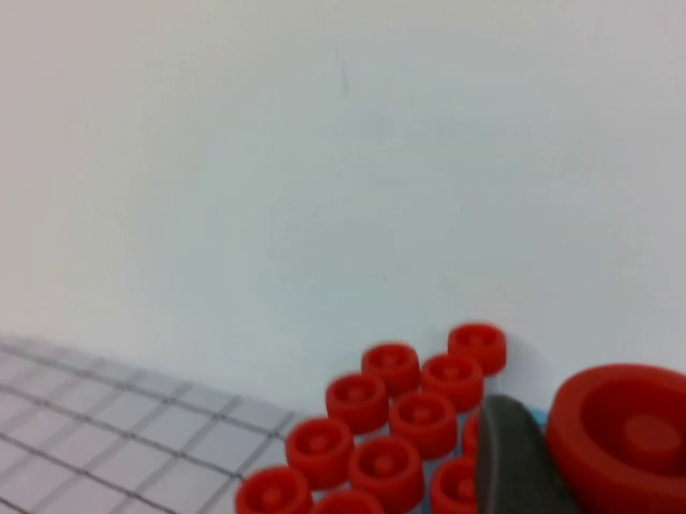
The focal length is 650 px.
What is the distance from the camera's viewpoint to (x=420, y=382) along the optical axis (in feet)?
1.08

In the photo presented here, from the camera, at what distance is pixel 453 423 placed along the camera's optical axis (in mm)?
288

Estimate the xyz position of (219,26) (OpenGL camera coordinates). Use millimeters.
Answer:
(-67, 140, -379)

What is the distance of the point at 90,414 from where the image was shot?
50.8 cm

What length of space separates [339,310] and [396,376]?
10.1 centimetres

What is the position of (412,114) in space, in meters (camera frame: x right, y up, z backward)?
(0.041, 0.080, -0.341)

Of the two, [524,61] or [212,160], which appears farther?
[212,160]

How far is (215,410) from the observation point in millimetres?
497

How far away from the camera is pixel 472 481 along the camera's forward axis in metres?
0.25

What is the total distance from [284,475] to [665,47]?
23.9 cm

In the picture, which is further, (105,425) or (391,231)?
(105,425)

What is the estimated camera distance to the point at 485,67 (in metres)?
0.31

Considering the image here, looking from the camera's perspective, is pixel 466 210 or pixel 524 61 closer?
pixel 524 61

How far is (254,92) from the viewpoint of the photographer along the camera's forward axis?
38.6cm

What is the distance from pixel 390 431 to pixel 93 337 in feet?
1.23

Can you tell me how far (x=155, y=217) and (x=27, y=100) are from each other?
0.14m

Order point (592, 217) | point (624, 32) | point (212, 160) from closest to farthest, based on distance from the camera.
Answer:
point (624, 32) → point (592, 217) → point (212, 160)

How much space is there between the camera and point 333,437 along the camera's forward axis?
0.966 ft

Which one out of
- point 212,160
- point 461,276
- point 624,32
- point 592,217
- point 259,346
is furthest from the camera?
point 259,346

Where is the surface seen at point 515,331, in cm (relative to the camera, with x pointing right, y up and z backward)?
(10.1, -3.7, -36.5)

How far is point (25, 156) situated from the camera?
20.52 inches

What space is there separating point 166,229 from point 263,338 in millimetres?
107

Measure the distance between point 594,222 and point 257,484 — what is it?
0.20 meters
